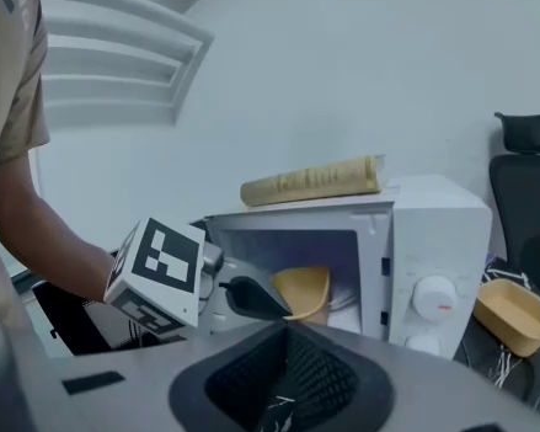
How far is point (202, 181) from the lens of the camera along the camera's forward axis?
3.861 feet

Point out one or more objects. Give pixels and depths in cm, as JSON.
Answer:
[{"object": "container", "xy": [303, 291], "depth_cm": 33.3}]

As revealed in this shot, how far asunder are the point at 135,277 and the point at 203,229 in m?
0.263

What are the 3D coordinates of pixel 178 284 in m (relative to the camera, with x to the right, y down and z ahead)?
(-0.072, 0.053, 0.134)

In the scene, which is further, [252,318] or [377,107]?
[377,107]

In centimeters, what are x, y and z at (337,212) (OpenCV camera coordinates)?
(7.6, -0.5, 20.1)

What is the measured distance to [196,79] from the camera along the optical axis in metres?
1.022

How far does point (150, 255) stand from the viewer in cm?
12.9

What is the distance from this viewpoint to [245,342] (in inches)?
3.10

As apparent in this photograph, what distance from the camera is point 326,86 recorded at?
66.0 cm

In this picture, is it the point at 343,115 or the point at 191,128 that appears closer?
the point at 343,115

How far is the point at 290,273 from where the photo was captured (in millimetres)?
346

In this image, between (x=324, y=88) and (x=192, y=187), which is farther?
(x=192, y=187)

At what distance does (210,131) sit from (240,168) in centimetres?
31.4

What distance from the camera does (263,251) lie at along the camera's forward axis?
1.626ft

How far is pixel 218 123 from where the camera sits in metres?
0.997

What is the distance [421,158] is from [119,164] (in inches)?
58.51

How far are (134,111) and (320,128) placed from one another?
115.9 cm
